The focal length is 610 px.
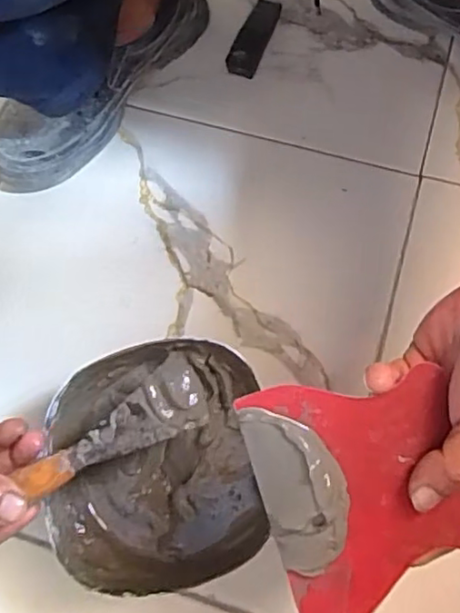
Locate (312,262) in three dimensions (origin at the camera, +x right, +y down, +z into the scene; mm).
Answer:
(78, -43, 565)

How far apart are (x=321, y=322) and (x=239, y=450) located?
0.141 metres

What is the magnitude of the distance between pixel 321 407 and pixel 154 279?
0.296 m

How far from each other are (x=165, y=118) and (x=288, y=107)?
128 millimetres

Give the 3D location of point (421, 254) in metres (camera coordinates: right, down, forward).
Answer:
(0.178, -0.049, 0.552)

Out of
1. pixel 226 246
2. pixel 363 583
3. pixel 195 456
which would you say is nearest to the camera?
pixel 363 583

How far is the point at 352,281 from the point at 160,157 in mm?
228

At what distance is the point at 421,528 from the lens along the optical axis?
1.065ft

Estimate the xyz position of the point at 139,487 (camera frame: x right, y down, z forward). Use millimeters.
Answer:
(-68, 136, 495)

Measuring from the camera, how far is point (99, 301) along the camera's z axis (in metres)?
0.587

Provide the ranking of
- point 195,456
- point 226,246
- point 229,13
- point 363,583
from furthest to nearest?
point 229,13 > point 226,246 > point 195,456 > point 363,583

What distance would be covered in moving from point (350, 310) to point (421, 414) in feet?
0.767

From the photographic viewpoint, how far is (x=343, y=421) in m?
0.322

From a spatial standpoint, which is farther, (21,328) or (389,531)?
(21,328)

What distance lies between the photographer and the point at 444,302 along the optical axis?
13.15 inches

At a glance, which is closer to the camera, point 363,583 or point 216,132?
point 363,583

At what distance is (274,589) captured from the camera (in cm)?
49.9

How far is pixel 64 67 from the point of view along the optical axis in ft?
1.482

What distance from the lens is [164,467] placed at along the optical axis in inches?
19.71

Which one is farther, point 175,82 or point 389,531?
point 175,82

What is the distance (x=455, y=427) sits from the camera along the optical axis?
306 mm

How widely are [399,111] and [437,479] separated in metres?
0.410

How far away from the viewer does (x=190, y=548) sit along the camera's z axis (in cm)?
47.4
